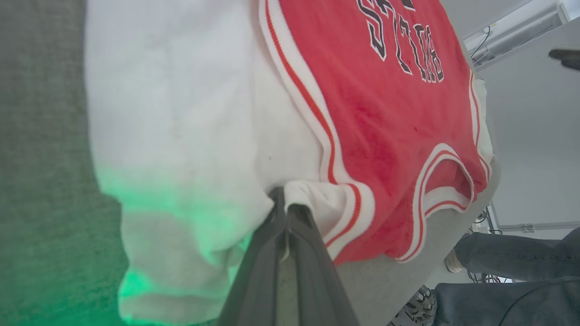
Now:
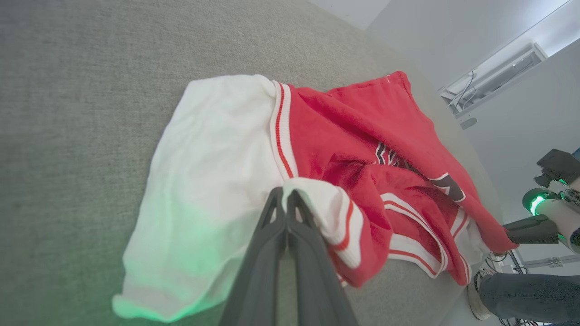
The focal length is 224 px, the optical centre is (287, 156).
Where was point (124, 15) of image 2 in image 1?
out of view
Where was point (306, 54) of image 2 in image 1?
out of view
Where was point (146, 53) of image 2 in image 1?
out of view
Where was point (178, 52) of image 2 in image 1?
out of view
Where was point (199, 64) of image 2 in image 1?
out of view
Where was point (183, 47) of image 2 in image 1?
out of view
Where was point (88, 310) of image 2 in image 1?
[75, 212]
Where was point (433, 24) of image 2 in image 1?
out of view
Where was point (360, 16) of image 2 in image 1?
out of view
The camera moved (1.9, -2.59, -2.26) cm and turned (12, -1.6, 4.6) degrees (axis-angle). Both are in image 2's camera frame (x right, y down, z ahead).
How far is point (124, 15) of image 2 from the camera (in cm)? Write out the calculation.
In image 1: out of view, so can't triangulate
Depth by eye ≈ 14.1 cm
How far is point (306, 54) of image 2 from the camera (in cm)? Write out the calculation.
In image 1: out of view, so can't triangulate
Depth by eye ≈ 23.4 cm
